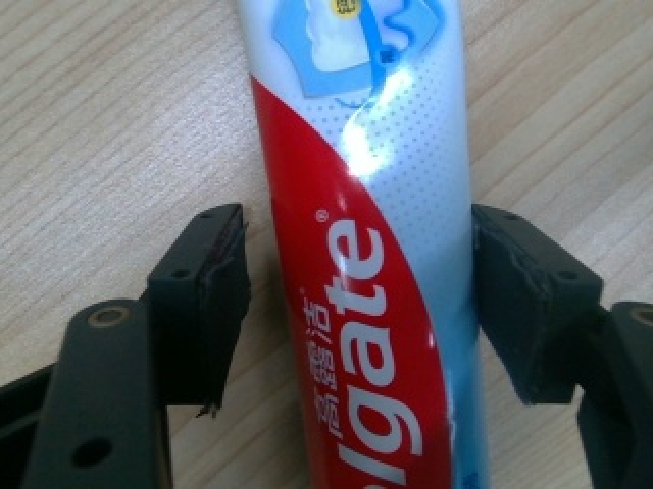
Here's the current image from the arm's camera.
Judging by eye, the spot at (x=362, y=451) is 0.075 m from the camera.
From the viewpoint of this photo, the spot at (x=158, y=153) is 0.103 m away.
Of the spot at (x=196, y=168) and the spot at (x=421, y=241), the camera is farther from the spot at (x=196, y=168).
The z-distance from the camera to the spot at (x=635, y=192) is 0.114 m.
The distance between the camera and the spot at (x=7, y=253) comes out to 0.102 m.
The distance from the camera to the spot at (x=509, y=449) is 0.119 m.
